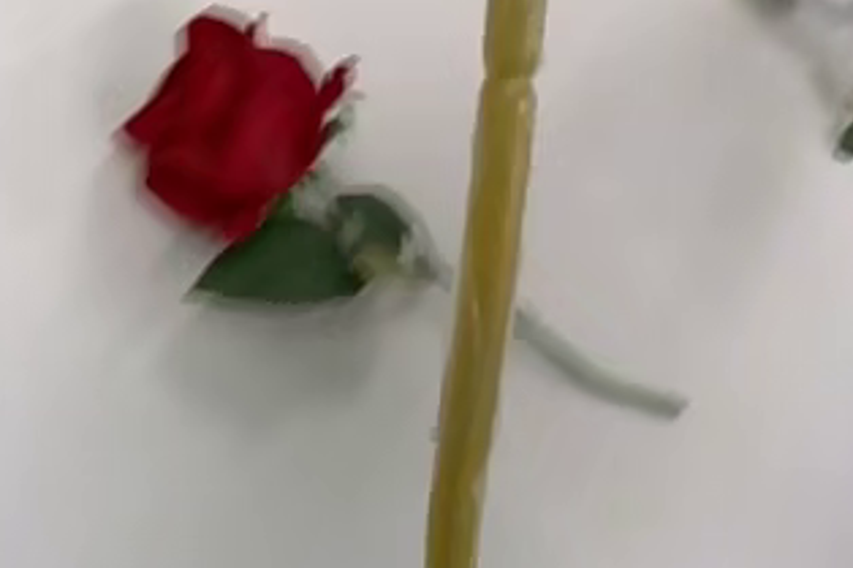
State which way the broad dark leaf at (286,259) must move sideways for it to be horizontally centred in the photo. Right
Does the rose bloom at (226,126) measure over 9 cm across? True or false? False
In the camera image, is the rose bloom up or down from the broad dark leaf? Up
